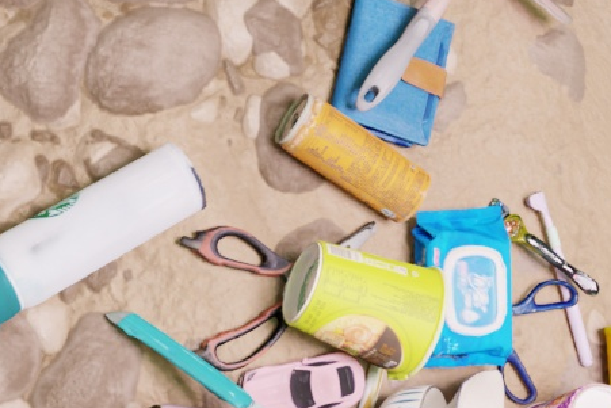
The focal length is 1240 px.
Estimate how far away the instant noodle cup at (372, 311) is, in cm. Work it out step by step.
Edge pixels: (282, 288), (442, 329)
Real size across the line of sight ≈ 14.9 cm
Size in the image = sqrt((442 - 282)^2 + (329 - 288)^2) = 165 px
Depth = focal length * real size / size in the image = 1240 * 14.9 / 165 = 112.0 cm
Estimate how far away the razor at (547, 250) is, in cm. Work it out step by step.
Edge pixels: (490, 203), (598, 294)
Real size across the line of sight ≈ 14.2 cm
Size in the image = sqrt((598 - 490)^2 + (294 - 203)^2) = 141 px
Depth = focal length * real size / size in the image = 1240 * 14.2 / 141 = 124.9 cm
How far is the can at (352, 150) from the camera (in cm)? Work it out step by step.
Edge pixels: (283, 115), (420, 205)
Real size across the line of sight ≈ 15.4 cm
Size in the image = sqrt((420 - 283)^2 + (205 - 115)^2) = 164 px
Depth = focal length * real size / size in the image = 1240 * 15.4 / 164 = 116.4 cm
